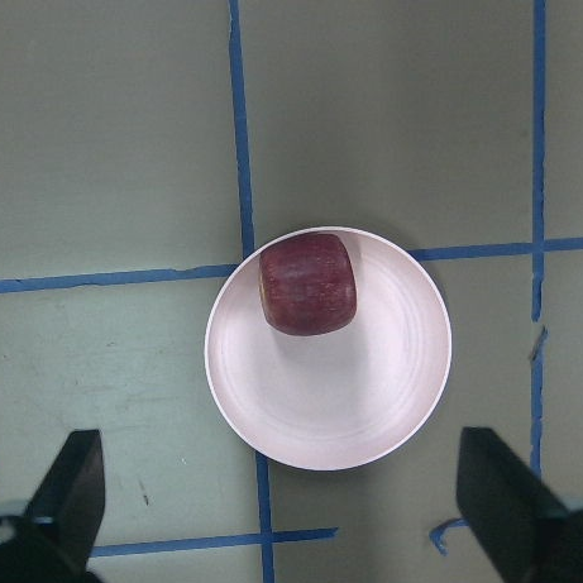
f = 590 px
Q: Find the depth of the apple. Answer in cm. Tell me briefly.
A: Approximately 40.6 cm.
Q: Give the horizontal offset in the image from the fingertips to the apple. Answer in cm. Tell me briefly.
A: 3.1 cm to the right or so.
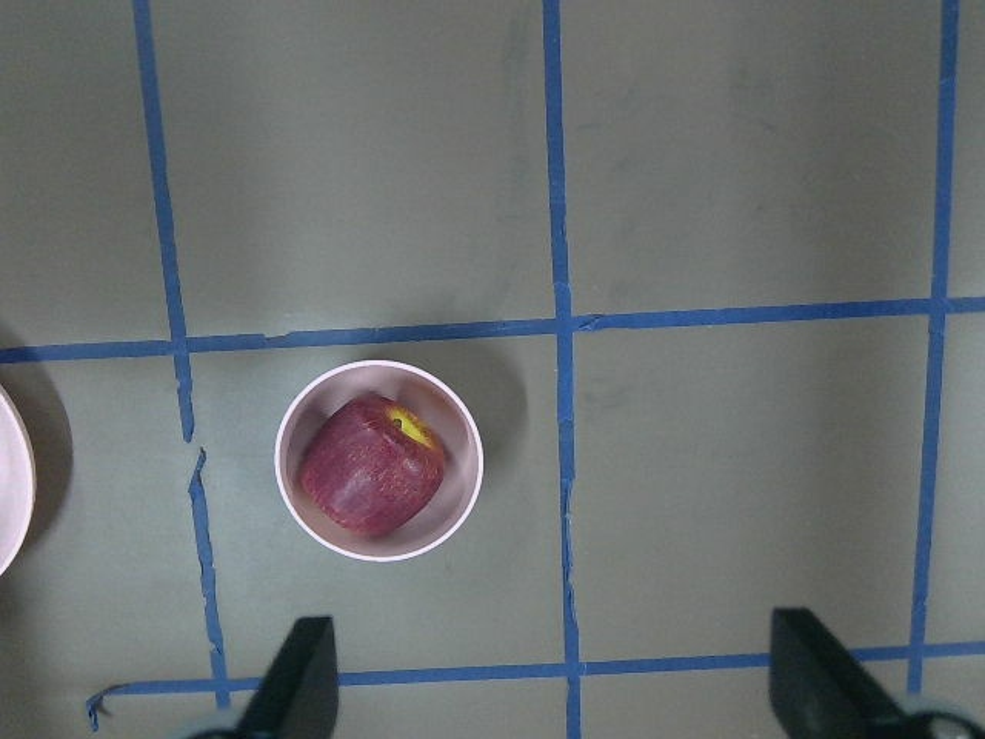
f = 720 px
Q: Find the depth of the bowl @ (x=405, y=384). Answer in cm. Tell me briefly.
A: Approximately 43.8 cm.
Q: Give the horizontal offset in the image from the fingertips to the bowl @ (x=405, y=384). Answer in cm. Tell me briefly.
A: 7.0 cm to the left or so.
